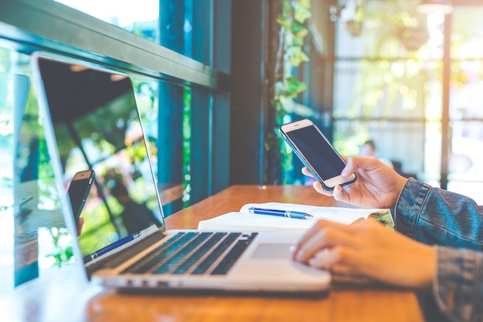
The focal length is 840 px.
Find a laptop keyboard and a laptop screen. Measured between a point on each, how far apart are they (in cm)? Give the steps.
Laptop keyboard: at (194, 253), depth ≈ 93.9 cm
Laptop screen: at (101, 149), depth ≈ 97.9 cm
Difference in the image plane ≈ 16.1 cm
Depth difference = 97.9 - 93.9 = 4.0 cm
Distance = √(difference in the image plane² + depth difference²) = √(16.1² + 4.0²) = 16.6 cm
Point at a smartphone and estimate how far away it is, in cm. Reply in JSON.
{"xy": [315, 153], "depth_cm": 133.8}
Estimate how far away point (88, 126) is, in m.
0.956
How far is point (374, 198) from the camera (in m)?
1.310
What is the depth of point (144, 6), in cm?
158.9
